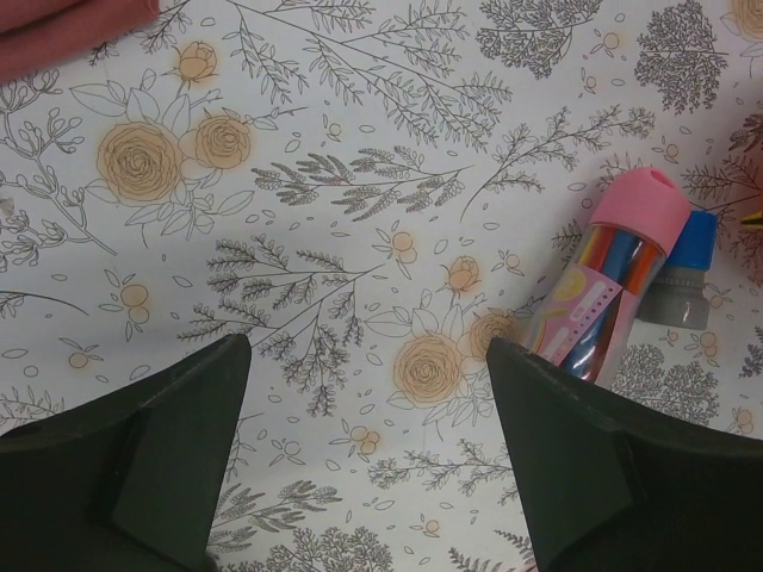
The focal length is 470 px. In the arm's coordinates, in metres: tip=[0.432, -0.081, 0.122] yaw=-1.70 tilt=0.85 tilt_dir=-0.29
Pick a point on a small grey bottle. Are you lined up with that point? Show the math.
Small grey bottle: at (682, 280)
Where the gripper would land if it went straight down: (336, 316)
Error right in the image ~ 0.185 m
Error up in the image ~ 0.019 m
Image right, in the arm's axes = (cos(yaw), sin(yaw)) = (cos(-1.70), sin(-1.70)) = (-0.129, -0.992)
Image up, in the arm's axes = (-sin(yaw), cos(yaw)) = (0.992, -0.129)
Move = error right * image right + error up * image up = 0.185 * (-0.129, -0.992) + 0.019 * (0.992, -0.129) = (-0.005, -0.186) m
New position = tip + move = (0.432, -0.081) + (-0.005, -0.186) = (0.427, -0.267) m
Length of the move = sqrt((-0.005)**2 + (-0.186)**2) = 0.186 m
Lined up (within 0.02 m)? 0.186 >= 0.02, so no
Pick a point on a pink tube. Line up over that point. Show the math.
Pink tube: at (602, 298)
Where the gripper would land if it went straight down: (336, 316)
Error right in the image ~ 0.127 m
Error up in the image ~ 0.011 m
Image right, in the arm's axes = (cos(yaw), sin(yaw)) = (cos(-1.70), sin(-1.70)) = (-0.129, -0.992)
Image up, in the arm's axes = (-sin(yaw), cos(yaw)) = (0.992, -0.129)
Move = error right * image right + error up * image up = 0.127 * (-0.129, -0.992) + 0.011 * (0.992, -0.129) = (-0.005, -0.127) m
New position = tip + move = (0.432, -0.081) + (-0.005, -0.127) = (0.427, -0.208) m
Length of the move = sqrt((-0.005)**2 + (-0.127)**2) = 0.127 m
Lined up to begin with (within 0.02 m)? 0.127 >= 0.02, so no
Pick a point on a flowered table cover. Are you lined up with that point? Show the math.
Flowered table cover: at (358, 179)
Where the gripper would land if it went straight down: (336, 316)
Error right in the image ~ 0.012 m
Error up in the image ~ 0.072 m
Image right, in the arm's axes = (cos(yaw), sin(yaw)) = (cos(-1.70), sin(-1.70)) = (-0.129, -0.992)
Image up, in the arm's axes = (-sin(yaw), cos(yaw)) = (0.992, -0.129)
Move = error right * image right + error up * image up = 0.012 * (-0.129, -0.992) + 0.072 * (0.992, -0.129) = (0.070, -0.021) m
New position = tip + move = (0.432, -0.081) + (0.070, -0.021) = (0.502, -0.102) m
Length of the move = sqrt(0.070**2 + (-0.021)**2) = 0.073 m
Lined up (within 0.02 m)? 0.073 >= 0.02, so no
